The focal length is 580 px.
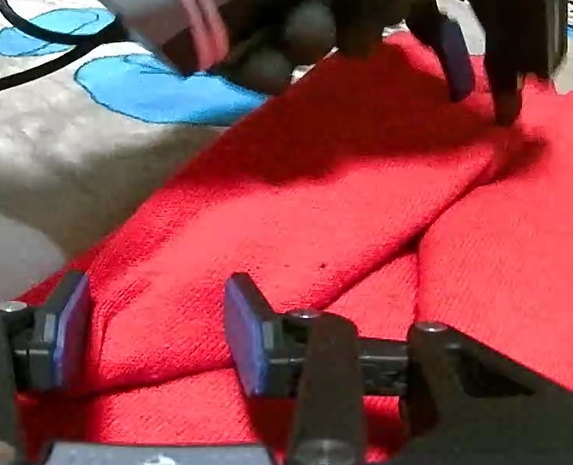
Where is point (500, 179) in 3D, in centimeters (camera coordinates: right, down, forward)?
(8.8, -1.9, 22.5)

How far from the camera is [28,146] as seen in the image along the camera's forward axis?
22.3 cm

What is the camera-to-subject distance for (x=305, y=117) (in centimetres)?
23.0

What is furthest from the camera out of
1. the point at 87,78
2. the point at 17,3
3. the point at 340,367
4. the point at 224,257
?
the point at 17,3

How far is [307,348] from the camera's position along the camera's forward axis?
0.088 metres

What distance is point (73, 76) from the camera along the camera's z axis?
0.284 meters

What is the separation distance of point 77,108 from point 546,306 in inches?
8.57

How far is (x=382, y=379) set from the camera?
0.304ft

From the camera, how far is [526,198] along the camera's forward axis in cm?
21.7

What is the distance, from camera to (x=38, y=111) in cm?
24.9

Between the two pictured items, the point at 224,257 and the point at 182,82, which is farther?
the point at 182,82

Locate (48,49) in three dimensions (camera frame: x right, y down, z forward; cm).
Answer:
(-14.1, -11.0, 31.4)

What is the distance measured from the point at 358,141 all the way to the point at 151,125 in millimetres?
95

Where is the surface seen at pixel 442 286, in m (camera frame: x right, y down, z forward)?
(0.047, 0.017, 0.170)

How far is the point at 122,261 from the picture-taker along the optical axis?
15.7 cm

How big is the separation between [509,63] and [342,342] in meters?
0.166

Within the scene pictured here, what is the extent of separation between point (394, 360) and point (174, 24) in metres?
0.090

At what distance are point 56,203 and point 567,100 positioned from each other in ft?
0.984

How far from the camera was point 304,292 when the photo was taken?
0.526ft

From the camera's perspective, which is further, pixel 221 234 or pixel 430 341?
pixel 221 234

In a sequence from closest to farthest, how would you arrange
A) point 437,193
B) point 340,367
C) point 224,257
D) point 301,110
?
point 340,367, point 224,257, point 437,193, point 301,110

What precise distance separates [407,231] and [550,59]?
8.7 centimetres

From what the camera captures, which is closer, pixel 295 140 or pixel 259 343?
pixel 259 343
